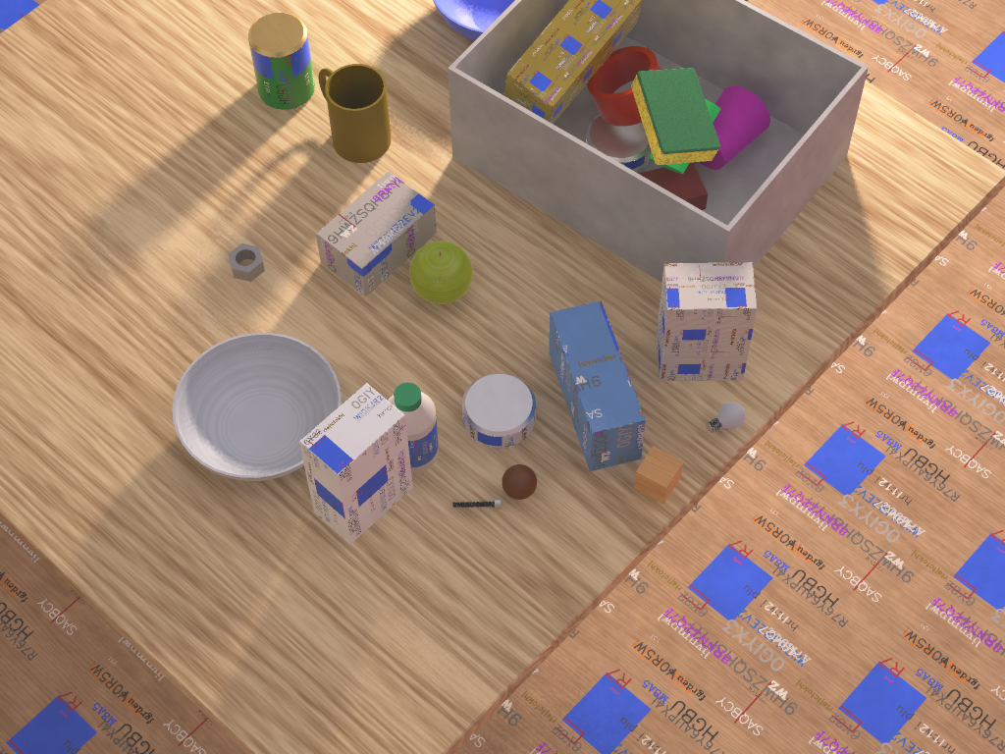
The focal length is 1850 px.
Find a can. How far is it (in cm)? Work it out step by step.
Location: (499, 409)
Edge pixels: (499, 373), (499, 447)
Span in pixels = 447 - 373 = 74 px
Actual span ≈ 8.8 cm
Depth = focal length × actual span / span in pixels = 1850 × 8.8 / 74 = 220.0 cm
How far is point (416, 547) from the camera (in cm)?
205.9
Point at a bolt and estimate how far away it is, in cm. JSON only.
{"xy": [494, 504], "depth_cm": 207.5}
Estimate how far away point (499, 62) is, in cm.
229.4
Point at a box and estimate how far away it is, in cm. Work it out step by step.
Location: (705, 321)
Edge pixels: (658, 321), (754, 321)
Span in pixels = 754 - 658 = 96 px
Actual span ≈ 10.8 cm
Depth = focal length × actual span / span in pixels = 1850 × 10.8 / 96 = 208.1 cm
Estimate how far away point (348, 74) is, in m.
2.299
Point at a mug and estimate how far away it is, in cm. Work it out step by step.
Location: (357, 111)
Edge pixels: (349, 65), (364, 162)
Span in pixels = √((364 - 349)² + (162 - 65)²) = 98 px
Actual span ≈ 12.2 cm
Depth = focal length × actual span / span in pixels = 1850 × 12.2 / 98 = 230.3 cm
